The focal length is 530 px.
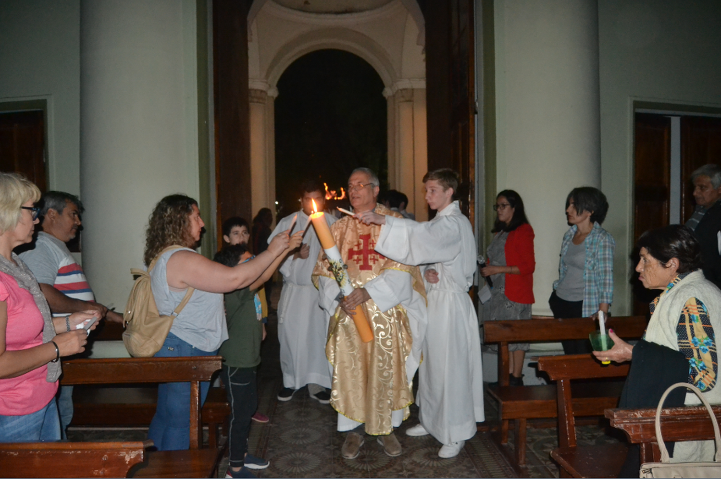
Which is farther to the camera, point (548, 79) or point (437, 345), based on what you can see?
point (548, 79)

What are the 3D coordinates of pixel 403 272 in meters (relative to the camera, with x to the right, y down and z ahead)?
(0.29, 0.22, 3.53)

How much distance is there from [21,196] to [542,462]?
10.9ft

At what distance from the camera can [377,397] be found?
3518mm

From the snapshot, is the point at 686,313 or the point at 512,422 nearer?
the point at 686,313

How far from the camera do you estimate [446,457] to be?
3.51 m

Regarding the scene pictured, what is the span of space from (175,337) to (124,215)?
2.10 m

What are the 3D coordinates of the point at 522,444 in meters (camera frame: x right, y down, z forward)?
(1.05, 1.33, 3.42)

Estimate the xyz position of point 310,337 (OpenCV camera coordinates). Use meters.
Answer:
(-0.46, 0.90, 4.86)

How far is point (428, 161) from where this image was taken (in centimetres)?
690

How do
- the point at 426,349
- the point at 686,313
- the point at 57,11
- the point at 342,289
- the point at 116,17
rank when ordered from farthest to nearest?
the point at 57,11 > the point at 116,17 > the point at 426,349 > the point at 342,289 > the point at 686,313

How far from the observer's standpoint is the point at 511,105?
477 centimetres

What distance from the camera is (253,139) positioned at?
11.7 m

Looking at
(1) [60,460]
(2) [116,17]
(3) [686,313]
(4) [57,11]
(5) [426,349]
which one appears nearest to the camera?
(1) [60,460]

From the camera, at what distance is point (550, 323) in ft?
11.6

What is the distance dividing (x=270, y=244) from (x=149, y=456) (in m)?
1.21

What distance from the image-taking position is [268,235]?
8.77 meters

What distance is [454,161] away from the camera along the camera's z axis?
568cm

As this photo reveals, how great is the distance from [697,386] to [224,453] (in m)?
2.60

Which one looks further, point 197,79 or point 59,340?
point 197,79

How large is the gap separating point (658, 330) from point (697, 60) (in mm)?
4766

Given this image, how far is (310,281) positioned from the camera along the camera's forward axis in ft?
15.9

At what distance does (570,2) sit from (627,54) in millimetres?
1268
